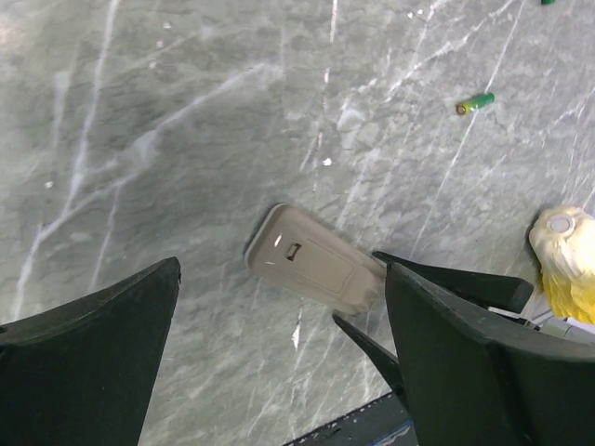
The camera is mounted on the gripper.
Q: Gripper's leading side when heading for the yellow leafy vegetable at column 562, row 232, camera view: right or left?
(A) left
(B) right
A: B
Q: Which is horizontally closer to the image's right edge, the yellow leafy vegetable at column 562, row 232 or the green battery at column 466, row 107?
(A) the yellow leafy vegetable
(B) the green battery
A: A
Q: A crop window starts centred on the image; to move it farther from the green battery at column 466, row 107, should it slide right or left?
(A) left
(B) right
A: A
